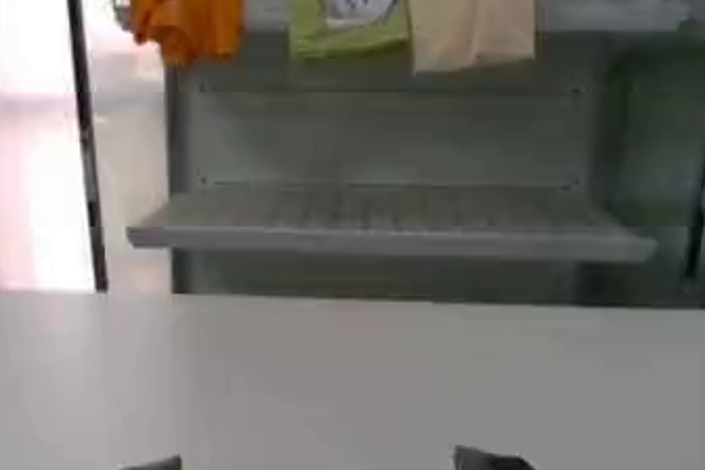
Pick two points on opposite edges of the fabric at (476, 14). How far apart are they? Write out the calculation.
Actual span ≈ 19.1 cm
Edge pixels: (409, 19), (535, 10)
Apparent span = √((535 - 409)² + (19 - 10)²) = 126 px
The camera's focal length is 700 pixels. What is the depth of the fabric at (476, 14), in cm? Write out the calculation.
Depth = focal length · actual span / apparent span = 700 · 19.1 / 126 = 106.1 cm
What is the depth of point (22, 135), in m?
1.837
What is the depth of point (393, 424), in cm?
44.8
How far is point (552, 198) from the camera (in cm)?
142.9
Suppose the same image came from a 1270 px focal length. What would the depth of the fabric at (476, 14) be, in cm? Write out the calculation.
Depth = focal length · actual span / apparent span = 1270 · 19.1 / 126 = 192.5 cm
